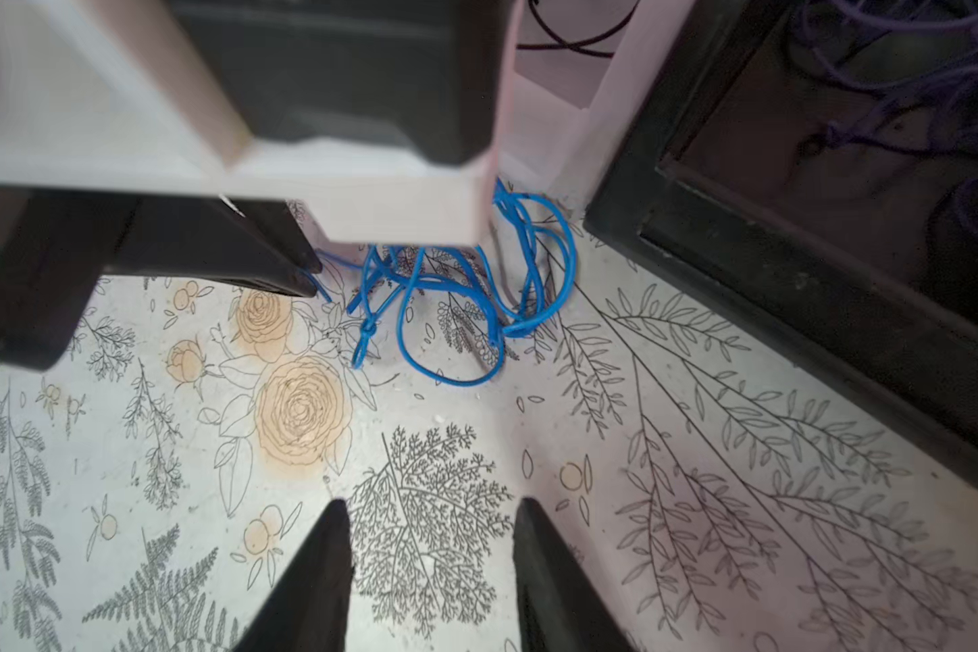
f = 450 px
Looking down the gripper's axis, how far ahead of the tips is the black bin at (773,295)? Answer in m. 0.04
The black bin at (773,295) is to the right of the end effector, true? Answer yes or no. yes
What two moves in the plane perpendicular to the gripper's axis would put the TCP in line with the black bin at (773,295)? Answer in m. right 0.09 and up 0.03
